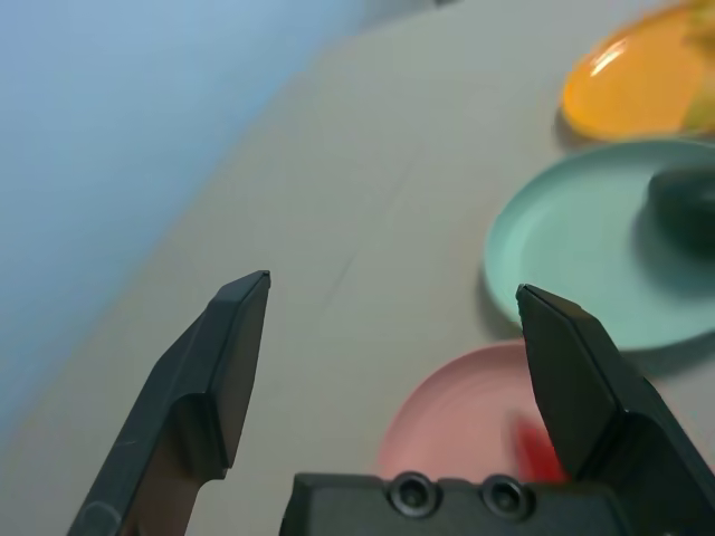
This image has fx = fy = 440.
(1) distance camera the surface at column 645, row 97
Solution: 390 millimetres.
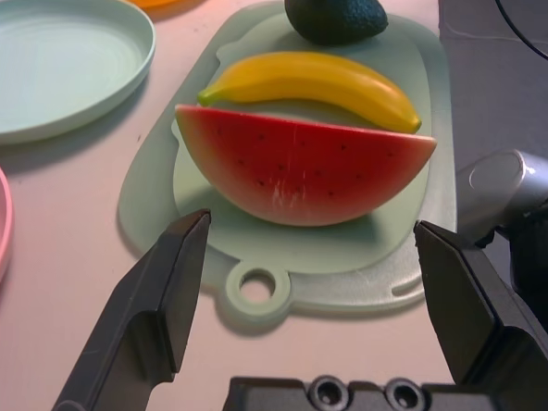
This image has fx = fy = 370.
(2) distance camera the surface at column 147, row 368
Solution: 85 millimetres.
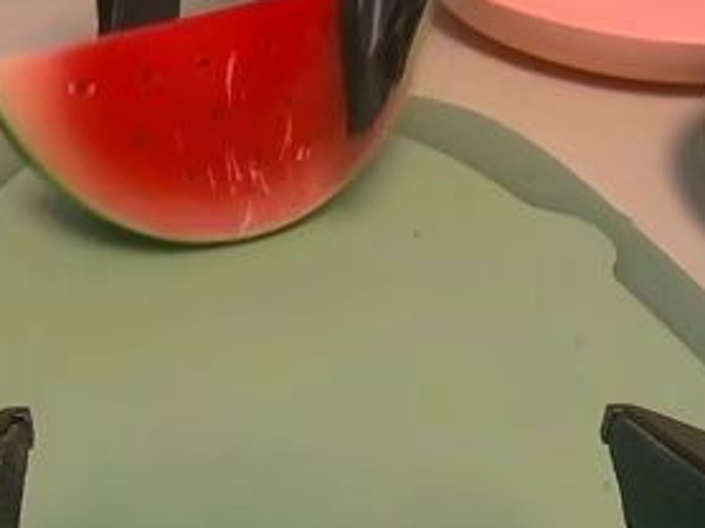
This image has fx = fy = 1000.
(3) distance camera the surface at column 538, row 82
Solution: 388 millimetres.
